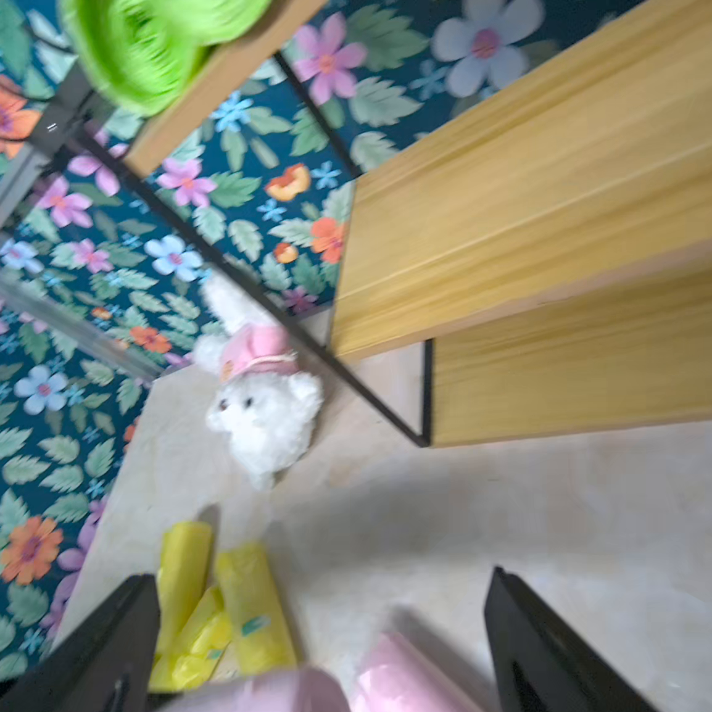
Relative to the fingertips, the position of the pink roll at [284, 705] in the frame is lower.
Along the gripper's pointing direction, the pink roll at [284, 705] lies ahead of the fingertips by 3.8 centimeters.
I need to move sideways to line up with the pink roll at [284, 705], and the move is 1.7 centimeters left.
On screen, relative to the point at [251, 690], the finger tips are higher.
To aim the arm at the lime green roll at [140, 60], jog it 7.9 centimeters left and 11.6 centimeters up.
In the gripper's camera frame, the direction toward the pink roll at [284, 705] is down.
